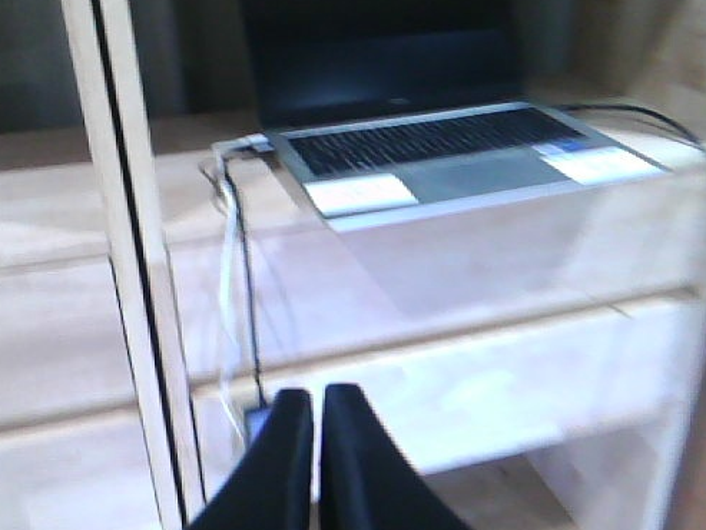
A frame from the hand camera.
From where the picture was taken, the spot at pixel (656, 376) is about 0.823 metres away.
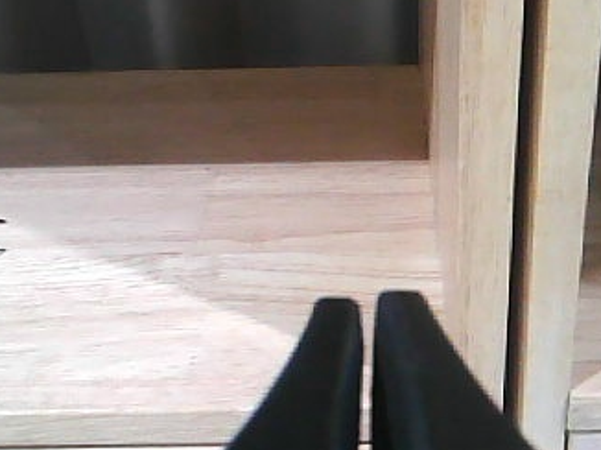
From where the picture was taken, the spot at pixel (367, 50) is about 0.651 metres away.
